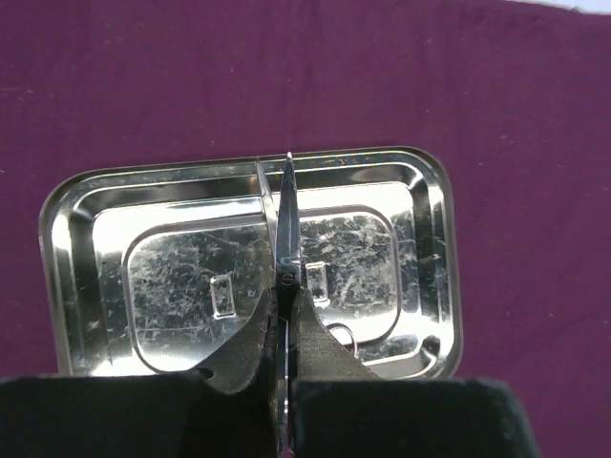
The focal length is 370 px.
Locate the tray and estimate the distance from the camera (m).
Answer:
(67, 248), 0.212 m

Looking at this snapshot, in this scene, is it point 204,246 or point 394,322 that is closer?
point 204,246

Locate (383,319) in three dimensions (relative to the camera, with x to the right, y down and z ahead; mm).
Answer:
(48, 58, 248)

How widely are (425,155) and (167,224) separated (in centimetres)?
16.8

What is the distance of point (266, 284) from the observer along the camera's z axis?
23.4 cm

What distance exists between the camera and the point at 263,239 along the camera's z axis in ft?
0.762

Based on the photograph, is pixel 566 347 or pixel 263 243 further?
pixel 566 347

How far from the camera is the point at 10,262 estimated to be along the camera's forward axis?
210 mm

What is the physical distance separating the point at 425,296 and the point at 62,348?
0.227m

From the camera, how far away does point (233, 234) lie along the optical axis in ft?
0.754

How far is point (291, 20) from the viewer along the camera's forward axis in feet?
0.755

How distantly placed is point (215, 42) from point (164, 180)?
0.089m

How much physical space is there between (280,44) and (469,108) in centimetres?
13.3

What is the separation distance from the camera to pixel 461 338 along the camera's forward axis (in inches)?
10.02

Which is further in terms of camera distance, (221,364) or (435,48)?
(435,48)

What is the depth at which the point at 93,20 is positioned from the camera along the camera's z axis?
212 mm

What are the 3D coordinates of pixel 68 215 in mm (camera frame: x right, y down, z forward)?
(-140, -10, 211)

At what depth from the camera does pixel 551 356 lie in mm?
271
